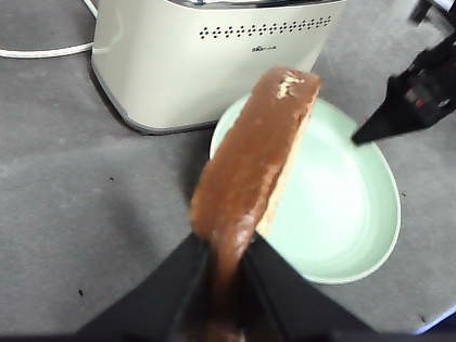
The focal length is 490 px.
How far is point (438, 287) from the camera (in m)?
0.510
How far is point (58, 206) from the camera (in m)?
0.444
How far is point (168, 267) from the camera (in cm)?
10.2
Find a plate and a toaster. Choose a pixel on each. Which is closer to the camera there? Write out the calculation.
Plate: pixel (336, 226), depth ≈ 49.6 cm
Toaster: pixel (195, 24), depth ≈ 42.7 cm
Compare the depths: 42.7 < 49.6
Closer: toaster
